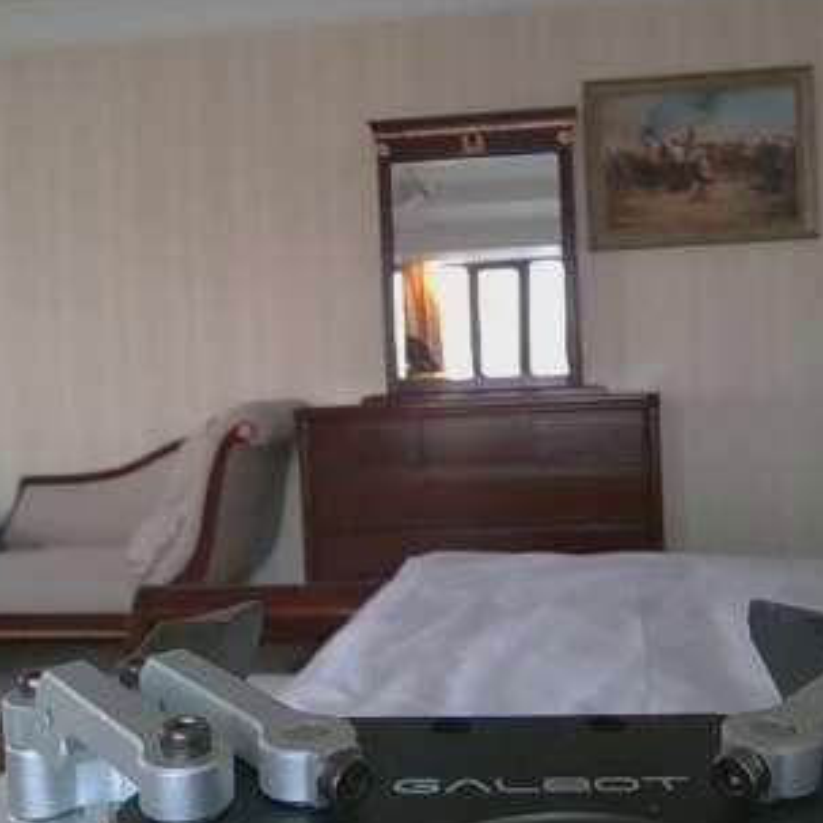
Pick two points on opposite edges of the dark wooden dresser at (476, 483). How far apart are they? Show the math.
Physical size ≈ 113.1 cm
Opposite edges: (304, 495), (659, 472)
Size in the image = √((659 - 304)² + (495 - 472)²) = 356 px
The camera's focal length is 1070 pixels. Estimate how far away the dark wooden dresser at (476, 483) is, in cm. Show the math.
Distance from the camera = focal length · physical size / size in the image = 1070 · 113.1 / 356 = 339.9 cm
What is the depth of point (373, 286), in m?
3.901
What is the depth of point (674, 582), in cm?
159.0
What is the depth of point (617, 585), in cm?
159.3
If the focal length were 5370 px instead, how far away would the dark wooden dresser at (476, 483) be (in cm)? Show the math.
Distance from the camera = focal length · physical size / size in the image = 5370 · 113.1 / 356 = 1706.0 cm
